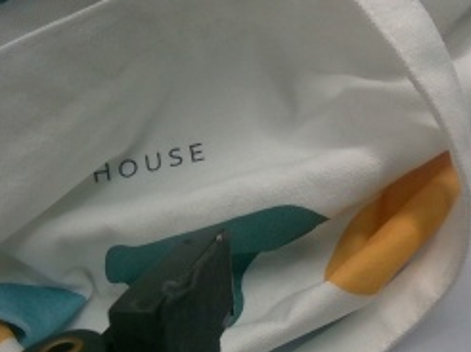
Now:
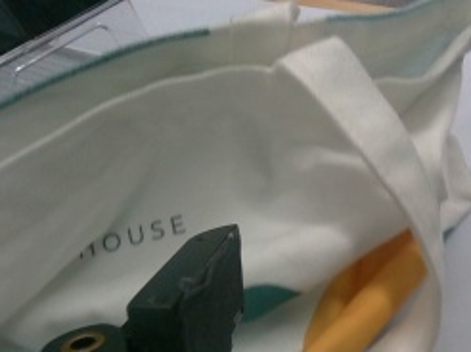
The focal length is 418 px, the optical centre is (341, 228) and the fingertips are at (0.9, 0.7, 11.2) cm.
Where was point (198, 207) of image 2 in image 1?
[219, 133]
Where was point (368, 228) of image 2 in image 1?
[399, 154]
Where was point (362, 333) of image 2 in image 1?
[390, 261]
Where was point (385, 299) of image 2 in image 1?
[414, 228]
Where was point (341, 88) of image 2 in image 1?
out of view
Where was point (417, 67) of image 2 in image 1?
out of view
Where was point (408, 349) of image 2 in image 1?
[434, 275]
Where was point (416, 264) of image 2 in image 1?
[446, 196]
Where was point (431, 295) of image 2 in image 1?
[460, 228]
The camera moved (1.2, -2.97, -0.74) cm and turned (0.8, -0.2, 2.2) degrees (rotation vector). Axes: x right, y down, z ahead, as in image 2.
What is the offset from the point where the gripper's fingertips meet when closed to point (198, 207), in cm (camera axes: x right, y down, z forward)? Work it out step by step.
Match in image 1: (219, 133)
Lens distortion: small
Without the rotation = (219, 133) rotated by (-0.8, 0.2, -2.2) degrees = (218, 144)
Parallax in y = 144 - 207 = -63 px
Pixels from centre = 144 - 228 = -84 px
Depth = (focal length * move down - pixels from centre * move ahead) / parallax = (418 * (-2.97) - (-84) * (-0.74)) / (-63) = (-1241.46 - 62.16) / (-63) = -1303.62 / (-63) = 20.7 cm
Right of the camera = (x - centre x) * depth / focal length = (198 - 341) * 20.7 / 418 = -7.1 cm
Down from the camera = (y - centre y) * depth / focal length = (207 - 228) * 20.7 / 418 = -1.0 cm
From the fingertips = (right, down, depth) - fingertips = (-7.1, -1.0, 20.7) - (0.9, 0.7, 11.2) = (-8.0, -1.7, 9.5) cm
Would the fingertips close on that exact spot? no
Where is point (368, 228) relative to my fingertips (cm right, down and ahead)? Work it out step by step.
Match in image 1: (399, 154)
Lens distortion: small
Without the rotation = (399, 154) rotated by (-0.8, 0.2, -2.2) degrees = (398, 158)
Parallax in y = 158 - 228 = -70 px
Pixels from centre = 158 - 228 = -70 px
Depth = (focal length * move down - pixels from centre * move ahead) / parallax = (418 * (-2.97) - (-70) * (-0.74)) / (-70) = (-1241.46 - 51.8) / (-70) = -1293.26 / (-70) = 18.5 cm
Right of the camera = (x - centre x) * depth / focal length = (368 - 341) * 18.5 / 418 = 1.2 cm
Down from the camera = (y - centre y) * depth / focal length = (228 - 228) * 18.5 / 418 = 0.0 cm
From the fingertips = (right, down, depth) - fingertips = (1.2, 0.0, 18.5) - (0.9, 0.7, 11.2) = (0.3, -0.7, 7.3) cm
Would the fingertips close on that exact spot? no
